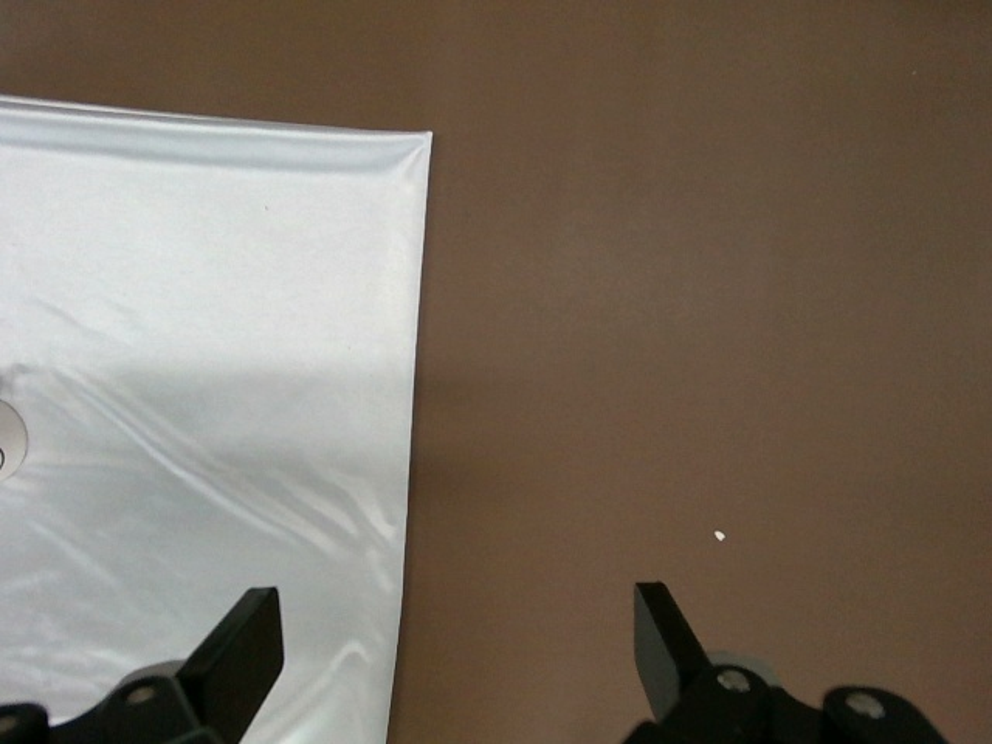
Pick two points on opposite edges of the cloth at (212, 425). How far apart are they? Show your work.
Physical span ≈ 36.1 cm
Edge pixels: (19, 413), (410, 438)
Span in pixels = √((410 − 19)² + (438 − 413)²) = 392 px
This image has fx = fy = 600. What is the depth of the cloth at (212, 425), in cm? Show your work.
Depth = focal length × physical span / span in pixels = 600 × 36.1 / 392 = 55.3 cm
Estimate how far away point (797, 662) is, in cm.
58.6
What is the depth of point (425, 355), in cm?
55.8
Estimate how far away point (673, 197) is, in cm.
53.7
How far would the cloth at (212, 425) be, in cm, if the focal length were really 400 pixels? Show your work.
Depth = focal length × physical span / span in pixels = 400 × 36.1 / 392 = 36.8 cm
